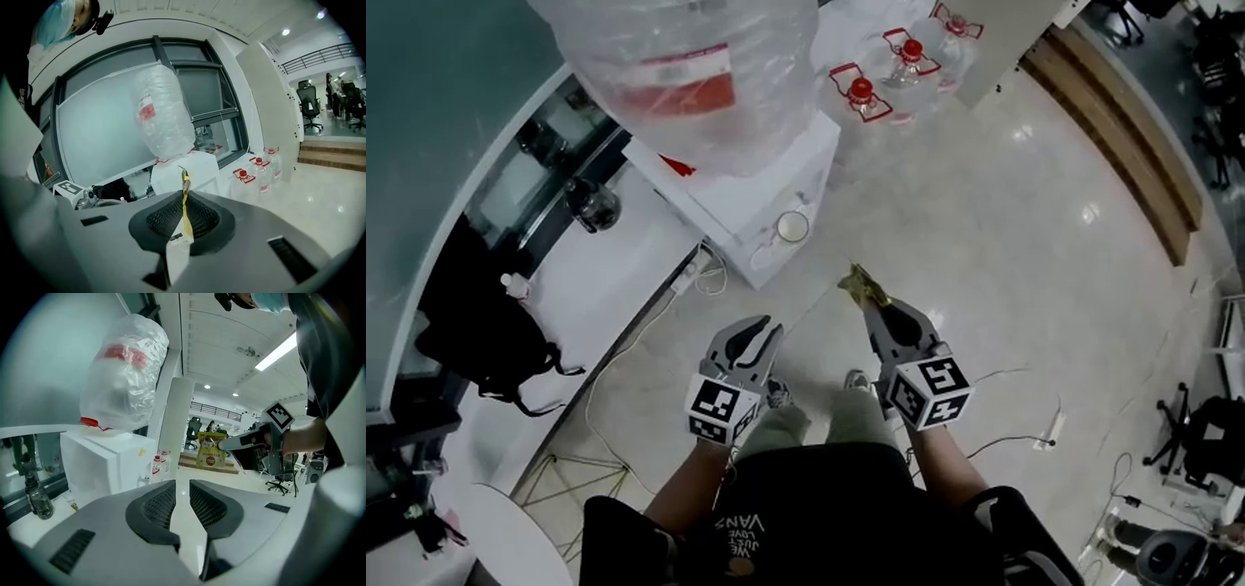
Can you tell me which is farther away, pixel <114, 452> or the packet at pixel <211, 451>? -> The packet at pixel <211, 451> is the more distant one.
Report the depth value at pixel <201, 408>. Round it. -> 5.9 meters, roughly.
Can you tell how far pixel <237, 468> is from the camera? Round it. -> Roughly 2.7 meters.
